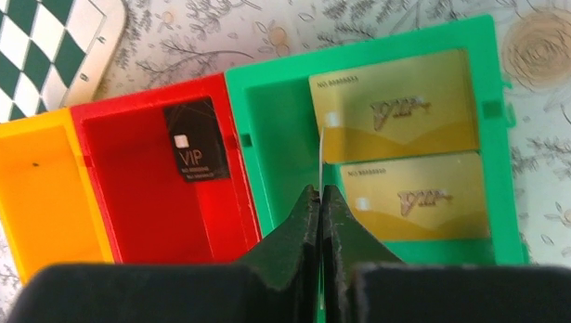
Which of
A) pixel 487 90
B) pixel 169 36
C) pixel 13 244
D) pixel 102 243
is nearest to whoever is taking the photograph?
pixel 487 90

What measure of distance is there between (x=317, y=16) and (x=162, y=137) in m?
0.14

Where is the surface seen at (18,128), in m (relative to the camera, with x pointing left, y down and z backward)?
(0.180, -0.023, -0.288)

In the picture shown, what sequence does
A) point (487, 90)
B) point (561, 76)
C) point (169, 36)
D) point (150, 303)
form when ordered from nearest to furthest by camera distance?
point (150, 303) → point (487, 90) → point (561, 76) → point (169, 36)

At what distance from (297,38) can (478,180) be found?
141mm

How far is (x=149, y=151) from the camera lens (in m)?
0.29

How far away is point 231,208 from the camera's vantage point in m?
0.32

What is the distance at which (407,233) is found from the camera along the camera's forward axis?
251mm

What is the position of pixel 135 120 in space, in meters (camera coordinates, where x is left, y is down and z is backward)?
(0.100, -0.028, -0.280)

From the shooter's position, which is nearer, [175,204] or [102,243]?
[102,243]

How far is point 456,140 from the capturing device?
209 mm

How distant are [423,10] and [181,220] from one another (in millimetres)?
225

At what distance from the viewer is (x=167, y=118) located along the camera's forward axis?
11.74 inches

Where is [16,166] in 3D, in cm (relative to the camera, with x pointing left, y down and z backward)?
(20.7, 0.3, -33.0)

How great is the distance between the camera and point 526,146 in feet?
0.68

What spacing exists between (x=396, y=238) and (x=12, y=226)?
0.956 ft

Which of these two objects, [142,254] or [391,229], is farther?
[142,254]

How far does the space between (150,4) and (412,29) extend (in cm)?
19.8

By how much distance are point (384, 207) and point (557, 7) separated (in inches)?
5.73

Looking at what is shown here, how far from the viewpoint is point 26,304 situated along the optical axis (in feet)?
0.12

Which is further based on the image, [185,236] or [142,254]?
[185,236]

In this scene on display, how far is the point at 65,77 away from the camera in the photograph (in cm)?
36.9

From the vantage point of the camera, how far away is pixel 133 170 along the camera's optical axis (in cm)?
28.2
